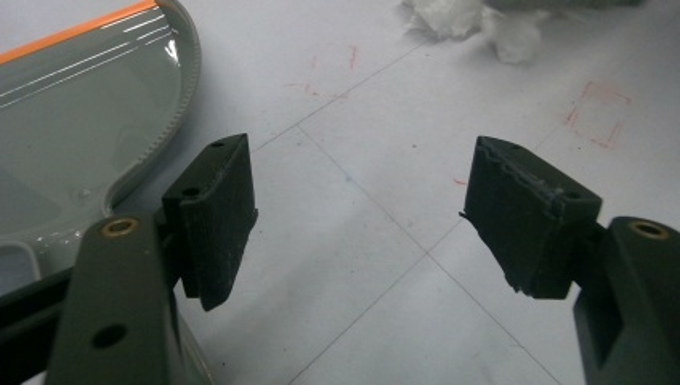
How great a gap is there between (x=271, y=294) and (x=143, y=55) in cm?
16.3

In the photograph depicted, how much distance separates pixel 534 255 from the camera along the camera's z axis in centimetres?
8.1

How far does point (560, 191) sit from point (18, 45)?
0.284 m

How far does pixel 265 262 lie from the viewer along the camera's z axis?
15.0 cm

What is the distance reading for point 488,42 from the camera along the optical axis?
219 millimetres

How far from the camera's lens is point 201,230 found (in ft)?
0.251

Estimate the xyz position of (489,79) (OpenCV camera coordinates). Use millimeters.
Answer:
(88, -67, 205)

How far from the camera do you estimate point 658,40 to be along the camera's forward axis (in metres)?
0.224

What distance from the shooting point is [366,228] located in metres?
0.159

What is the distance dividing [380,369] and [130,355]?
103 mm

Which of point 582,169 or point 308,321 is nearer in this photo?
point 308,321

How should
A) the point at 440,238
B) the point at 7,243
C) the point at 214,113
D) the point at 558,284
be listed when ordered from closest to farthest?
the point at 558,284 → the point at 7,243 → the point at 440,238 → the point at 214,113

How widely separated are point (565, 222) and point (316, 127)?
0.133 metres

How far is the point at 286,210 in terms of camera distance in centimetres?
16.2

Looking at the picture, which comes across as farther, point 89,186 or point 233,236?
point 89,186

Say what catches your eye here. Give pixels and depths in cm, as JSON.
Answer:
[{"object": "dustpan", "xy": [76, 103], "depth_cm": 18.6}]

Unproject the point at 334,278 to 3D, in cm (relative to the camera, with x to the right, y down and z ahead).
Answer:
(-0.2, 3.6, 14.7)

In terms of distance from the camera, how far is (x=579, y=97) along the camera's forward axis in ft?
0.654
